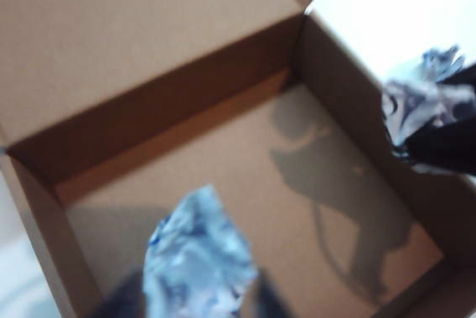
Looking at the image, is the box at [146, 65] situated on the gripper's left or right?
left
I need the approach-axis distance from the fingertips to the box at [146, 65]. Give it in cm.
14.8
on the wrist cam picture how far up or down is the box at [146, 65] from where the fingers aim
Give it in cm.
up 0.4
